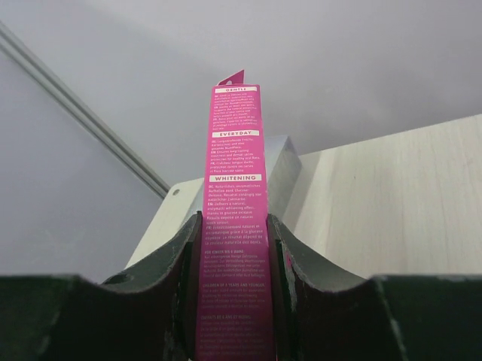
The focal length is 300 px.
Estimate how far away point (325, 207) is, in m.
0.260
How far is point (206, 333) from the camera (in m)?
0.114
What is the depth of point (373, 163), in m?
0.264
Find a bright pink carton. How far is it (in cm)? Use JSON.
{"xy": [235, 310], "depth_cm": 11.7}
